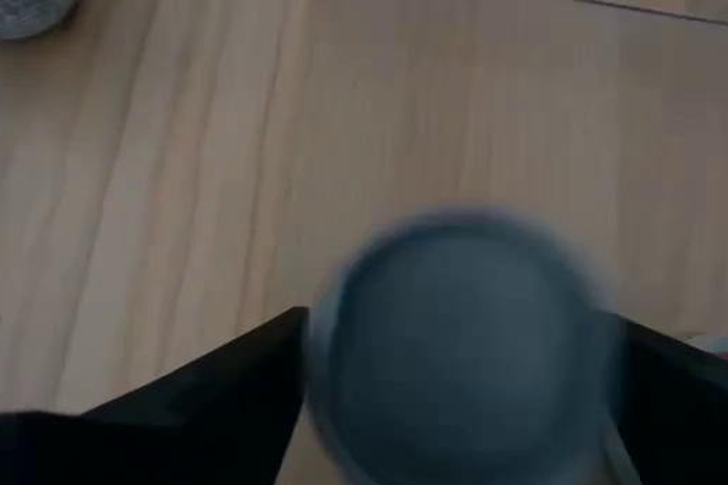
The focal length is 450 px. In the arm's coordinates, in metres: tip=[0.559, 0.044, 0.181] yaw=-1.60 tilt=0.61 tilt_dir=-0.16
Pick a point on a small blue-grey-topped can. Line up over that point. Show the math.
Small blue-grey-topped can: at (461, 337)
Spot straight below the gripper: (460, 335)
Offset right in the picture ≈ 0.001 m
Offset up in the picture ≈ -0.001 m
Picture right, in the arm's axes = (cos(yaw), sin(yaw)) = (cos(-1.60), sin(-1.60)) = (-0.029, -1.000)
Picture up, in the arm's axes = (-sin(yaw), cos(yaw)) = (1.000, -0.029)
Move = offset right · picture right + offset up · picture up = 0.001 · (-0.029, -1.000) + (-0.001) · (1.000, -0.029) = (-0.001, -0.001) m
Target = tip + move = (0.559, 0.044) + (-0.001, -0.001) = (0.558, 0.043) m
Distance to move = √((-0.001)² + (-0.001)²) = 0.001 m
Lined up already (within 0.02 m)? 0.001 < 0.02, so yes
